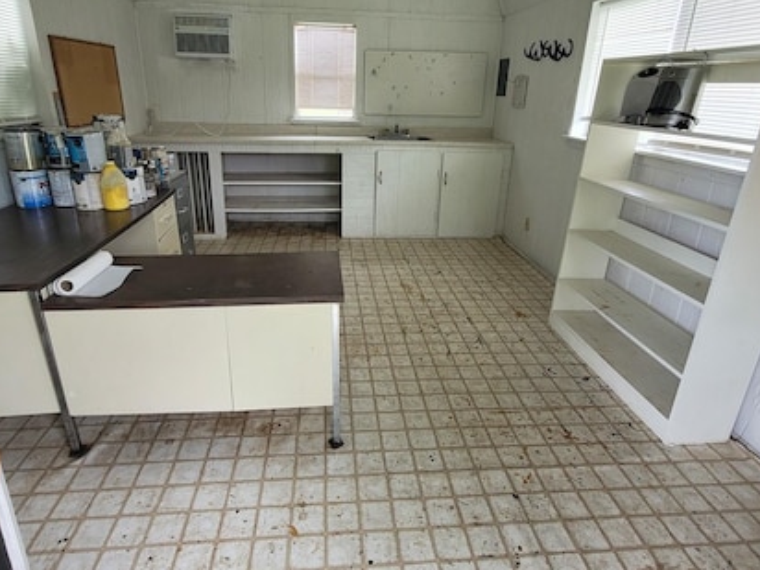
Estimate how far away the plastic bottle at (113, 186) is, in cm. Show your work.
Endpoints: (110, 160), (117, 211)
True size ≈ 27.4 cm
Size in the image = √((117 - 110)² + (211 - 160)²) = 51 px
Focal length ≈ 460 px
Distance from the camera = focal length · true size / size in the image = 460 · 27.4 / 51 = 247.1 cm
